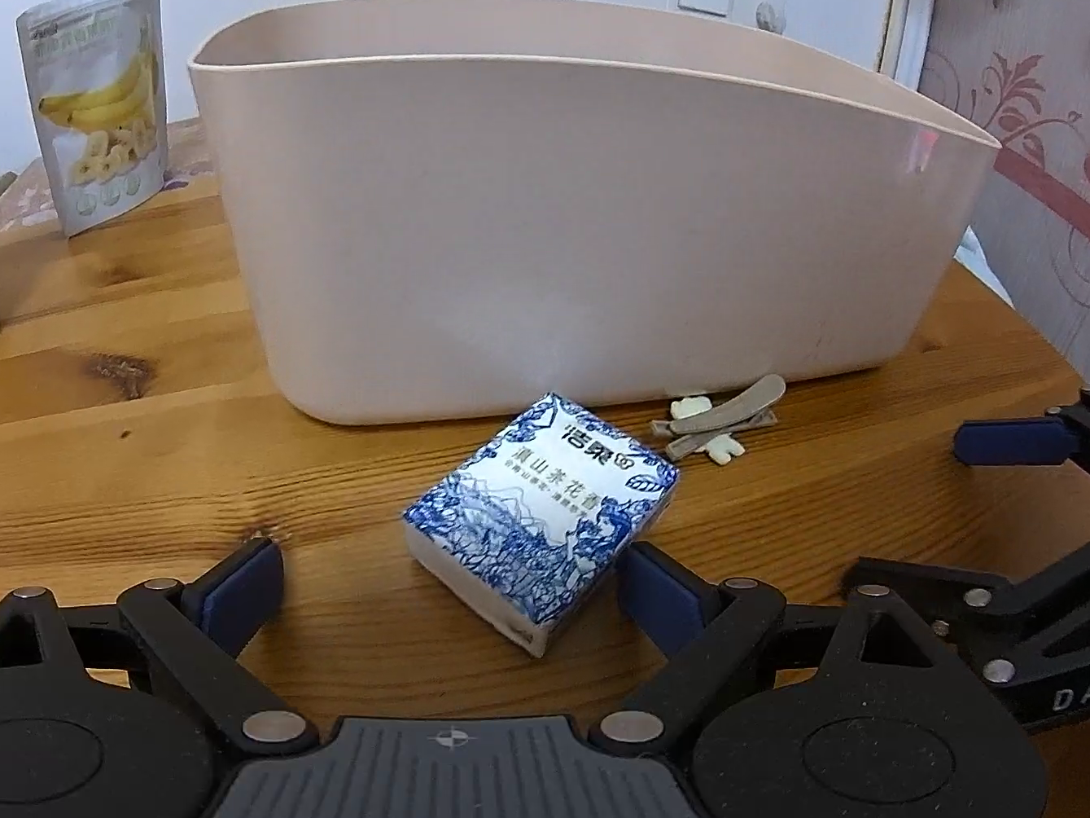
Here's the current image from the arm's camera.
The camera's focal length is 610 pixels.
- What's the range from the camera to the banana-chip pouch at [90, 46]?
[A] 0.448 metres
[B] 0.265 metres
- B
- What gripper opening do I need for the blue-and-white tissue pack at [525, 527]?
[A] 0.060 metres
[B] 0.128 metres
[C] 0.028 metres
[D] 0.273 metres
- A
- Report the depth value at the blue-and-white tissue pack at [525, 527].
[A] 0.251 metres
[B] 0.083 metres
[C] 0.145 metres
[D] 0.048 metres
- C
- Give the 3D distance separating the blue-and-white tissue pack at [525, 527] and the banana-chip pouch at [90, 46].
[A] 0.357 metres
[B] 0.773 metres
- A
